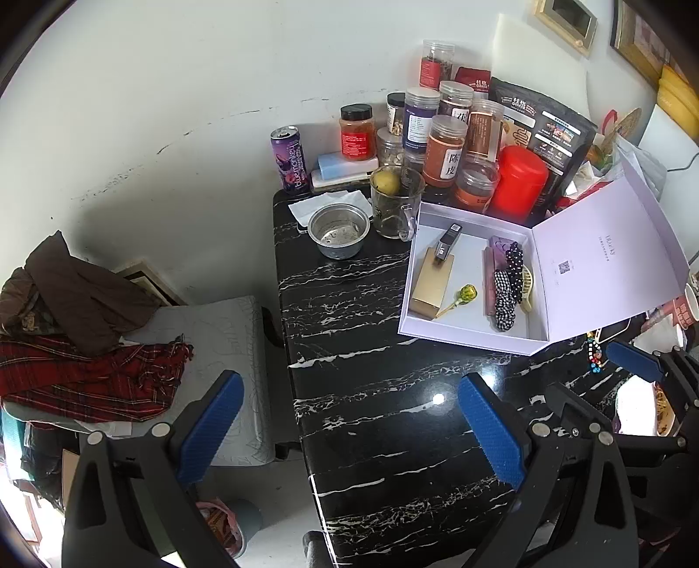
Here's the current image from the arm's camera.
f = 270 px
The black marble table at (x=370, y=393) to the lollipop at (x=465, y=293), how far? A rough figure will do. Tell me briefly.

Around 20 cm.

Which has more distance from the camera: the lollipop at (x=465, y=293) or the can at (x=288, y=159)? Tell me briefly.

The can sits farther back.

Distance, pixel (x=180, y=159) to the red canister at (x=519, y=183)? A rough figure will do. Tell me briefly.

About 66 cm.

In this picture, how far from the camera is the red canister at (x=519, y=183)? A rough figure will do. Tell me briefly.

Approximately 37 cm.

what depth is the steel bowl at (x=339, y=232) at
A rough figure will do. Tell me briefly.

The steel bowl at (x=339, y=232) sits about 47 cm away.

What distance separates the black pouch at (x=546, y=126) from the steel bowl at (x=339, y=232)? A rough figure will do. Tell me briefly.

Around 48 cm, point to point.

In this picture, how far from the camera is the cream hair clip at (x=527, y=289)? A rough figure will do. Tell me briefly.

I'd estimate 37 cm.

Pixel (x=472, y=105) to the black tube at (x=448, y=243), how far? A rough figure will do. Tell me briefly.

About 25 cm apart.

